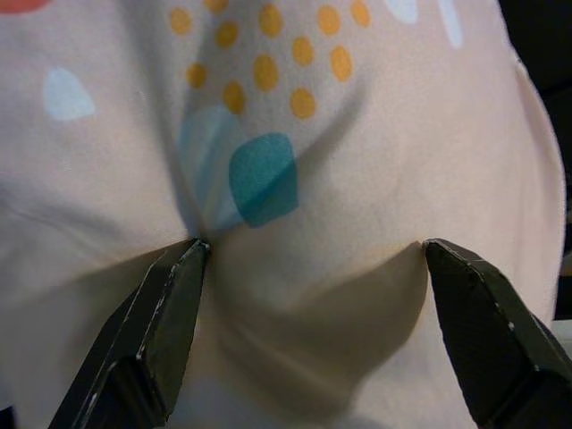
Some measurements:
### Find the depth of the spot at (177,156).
9.4 cm

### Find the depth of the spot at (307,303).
9.8 cm

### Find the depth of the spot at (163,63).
8.8 cm

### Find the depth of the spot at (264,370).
10.3 cm

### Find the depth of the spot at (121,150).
9.0 cm

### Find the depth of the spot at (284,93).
8.7 cm

